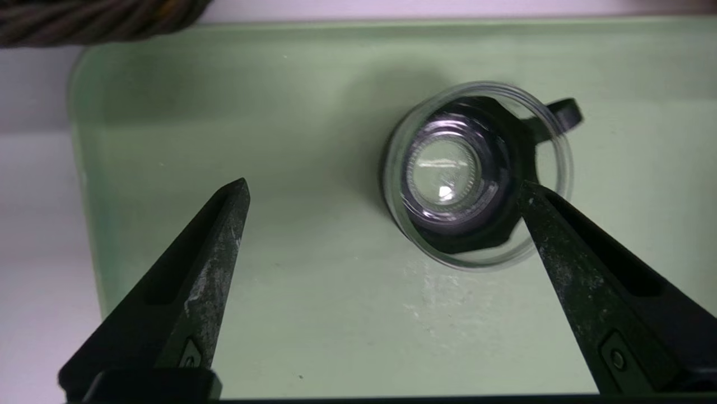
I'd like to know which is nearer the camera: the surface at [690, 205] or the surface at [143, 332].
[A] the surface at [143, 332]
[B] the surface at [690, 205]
A
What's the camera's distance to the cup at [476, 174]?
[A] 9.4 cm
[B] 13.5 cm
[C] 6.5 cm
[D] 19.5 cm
D
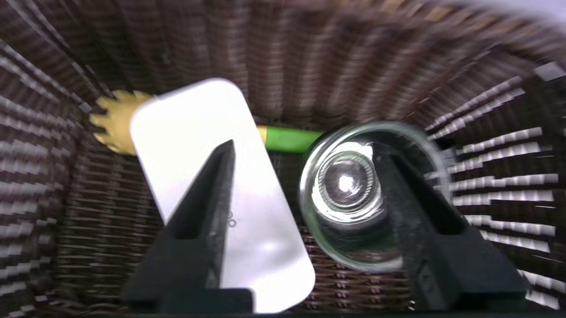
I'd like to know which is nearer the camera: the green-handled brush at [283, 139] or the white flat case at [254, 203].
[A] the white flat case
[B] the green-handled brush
A
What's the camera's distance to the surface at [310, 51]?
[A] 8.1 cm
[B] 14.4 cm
B
